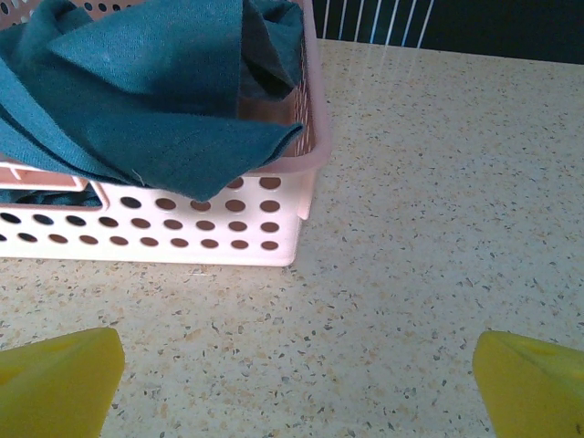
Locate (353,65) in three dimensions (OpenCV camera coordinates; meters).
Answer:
(0.065, -0.161, 0.371)

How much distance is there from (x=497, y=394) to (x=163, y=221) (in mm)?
139

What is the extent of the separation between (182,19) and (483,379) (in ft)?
0.44

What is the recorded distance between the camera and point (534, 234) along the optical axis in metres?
0.23

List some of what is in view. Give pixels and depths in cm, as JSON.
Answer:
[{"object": "slate-blue shirt", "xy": [147, 101], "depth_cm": 12.3}]

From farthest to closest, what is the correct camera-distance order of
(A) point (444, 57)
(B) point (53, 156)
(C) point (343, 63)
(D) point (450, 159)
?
(A) point (444, 57)
(C) point (343, 63)
(D) point (450, 159)
(B) point (53, 156)

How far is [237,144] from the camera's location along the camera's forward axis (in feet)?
0.35

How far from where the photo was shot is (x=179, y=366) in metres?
0.16

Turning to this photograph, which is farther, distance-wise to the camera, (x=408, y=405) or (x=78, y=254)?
(x=78, y=254)

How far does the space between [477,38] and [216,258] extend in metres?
0.40

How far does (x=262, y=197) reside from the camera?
15.0 cm

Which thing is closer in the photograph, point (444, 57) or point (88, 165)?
point (88, 165)

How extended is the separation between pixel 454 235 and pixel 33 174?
22.2cm

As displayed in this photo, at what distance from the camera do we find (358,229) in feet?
0.72

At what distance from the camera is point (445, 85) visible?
0.35m

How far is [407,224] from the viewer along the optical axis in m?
0.22

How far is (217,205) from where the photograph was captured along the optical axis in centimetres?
15.3

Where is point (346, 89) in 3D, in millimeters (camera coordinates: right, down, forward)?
(51, -122, 335)
